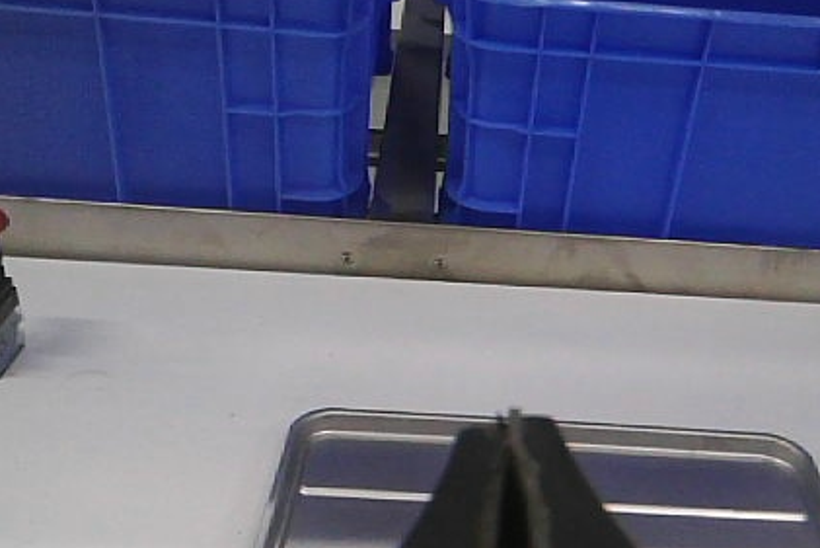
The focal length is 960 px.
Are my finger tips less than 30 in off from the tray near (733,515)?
yep
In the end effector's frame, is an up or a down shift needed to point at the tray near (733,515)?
down
